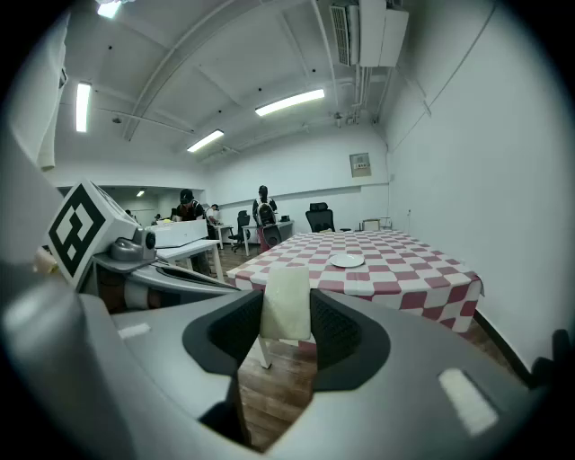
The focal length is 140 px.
Q: Is it the spot at pixel column 251, row 120 or the spot at pixel column 166, row 234 that's farther from the camera? Tell me briefly.
A: That would be the spot at pixel column 251, row 120.
Q: Now determine: the spot at pixel column 290, row 177 or the spot at pixel column 260, row 103, which is farther from the camera? Tell me briefly.
A: That would be the spot at pixel column 290, row 177.
Q: Which is further into the scene, the spot at pixel column 301, row 197 or the spot at pixel column 373, row 226? Tell me briefly.
A: That would be the spot at pixel column 301, row 197.
Q: The spot at pixel column 320, row 106 and the spot at pixel column 373, row 226: distance? Tell me briefly.
A: approx 2.85 m
Q: Let me know the depth of the spot at pixel column 320, row 106. Tell me briefly.
A: Close to 2.35 m.
Q: need distance the spot at pixel column 166, row 234 to the spot at pixel column 290, row 177
Tell me briefly.
A: Around 2.95 m, point to point.
